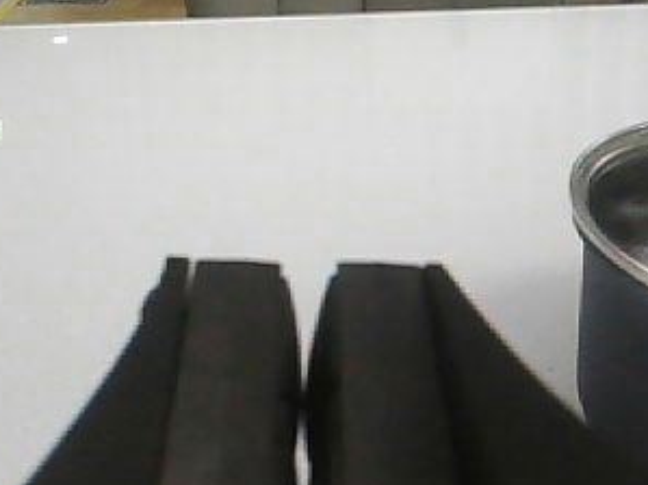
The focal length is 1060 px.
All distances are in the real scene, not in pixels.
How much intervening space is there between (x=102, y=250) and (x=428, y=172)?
0.632 ft

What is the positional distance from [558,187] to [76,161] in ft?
0.93

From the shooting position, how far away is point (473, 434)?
0.282 ft

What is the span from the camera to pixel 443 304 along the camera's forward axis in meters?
0.11

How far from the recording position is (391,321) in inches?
4.12

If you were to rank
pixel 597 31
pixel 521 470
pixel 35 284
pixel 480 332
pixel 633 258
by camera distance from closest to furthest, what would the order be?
pixel 521 470 < pixel 480 332 < pixel 633 258 < pixel 35 284 < pixel 597 31

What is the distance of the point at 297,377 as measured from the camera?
0.331ft

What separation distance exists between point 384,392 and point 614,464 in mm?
21

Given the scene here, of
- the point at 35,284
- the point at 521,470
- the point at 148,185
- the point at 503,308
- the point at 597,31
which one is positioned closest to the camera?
the point at 521,470

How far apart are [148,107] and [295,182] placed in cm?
15.9

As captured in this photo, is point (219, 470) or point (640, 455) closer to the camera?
point (219, 470)

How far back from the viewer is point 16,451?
41.5 centimetres

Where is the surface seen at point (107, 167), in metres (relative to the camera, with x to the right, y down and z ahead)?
(-0.129, -0.044, 0.633)

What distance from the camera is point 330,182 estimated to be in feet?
2.00

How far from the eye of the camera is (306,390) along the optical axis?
0.342ft

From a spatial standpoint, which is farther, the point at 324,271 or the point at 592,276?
the point at 324,271

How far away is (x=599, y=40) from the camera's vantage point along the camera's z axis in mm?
812

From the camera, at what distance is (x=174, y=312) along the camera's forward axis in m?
0.10

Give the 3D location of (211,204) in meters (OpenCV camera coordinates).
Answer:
(-0.062, -0.021, 0.588)

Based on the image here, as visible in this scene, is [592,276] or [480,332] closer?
[480,332]

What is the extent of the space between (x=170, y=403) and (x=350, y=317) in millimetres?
22

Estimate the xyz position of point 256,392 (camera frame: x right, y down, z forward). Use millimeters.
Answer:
(-6, 13, 93)

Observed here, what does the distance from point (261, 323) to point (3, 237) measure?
485 millimetres
